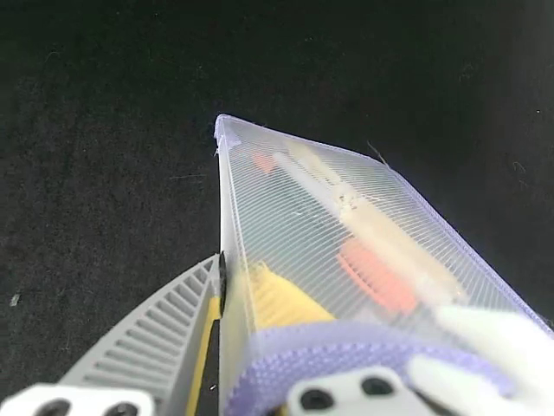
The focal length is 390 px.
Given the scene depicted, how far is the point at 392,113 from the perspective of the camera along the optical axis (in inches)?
12.00

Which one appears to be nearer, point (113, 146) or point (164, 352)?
point (164, 352)

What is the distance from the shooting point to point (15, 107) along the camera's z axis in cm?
27.7

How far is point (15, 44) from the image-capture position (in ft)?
0.914

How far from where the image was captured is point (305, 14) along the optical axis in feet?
0.989

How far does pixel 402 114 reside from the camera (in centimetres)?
30.6

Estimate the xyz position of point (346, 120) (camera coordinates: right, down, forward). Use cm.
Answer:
(5.4, -6.7, 30.1)

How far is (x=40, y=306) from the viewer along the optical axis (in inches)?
10.68

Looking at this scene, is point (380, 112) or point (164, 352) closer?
point (164, 352)

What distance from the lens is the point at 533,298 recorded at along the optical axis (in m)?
0.308

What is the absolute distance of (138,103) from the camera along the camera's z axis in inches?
11.24

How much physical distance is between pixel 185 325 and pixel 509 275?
0.293 meters

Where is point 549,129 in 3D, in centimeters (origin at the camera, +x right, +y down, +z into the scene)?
(22.2, -6.3, 31.8)

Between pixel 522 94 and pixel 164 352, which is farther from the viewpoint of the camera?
pixel 522 94

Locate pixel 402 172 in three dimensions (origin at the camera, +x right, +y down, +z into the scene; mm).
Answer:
(98, -27, 303)

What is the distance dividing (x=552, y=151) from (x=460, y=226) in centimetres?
10.1

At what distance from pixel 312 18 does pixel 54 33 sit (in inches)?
7.47

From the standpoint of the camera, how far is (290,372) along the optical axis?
8.2 cm

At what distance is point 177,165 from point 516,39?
0.956 ft

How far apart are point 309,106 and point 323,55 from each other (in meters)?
0.041

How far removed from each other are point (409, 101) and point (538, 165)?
4.64 inches
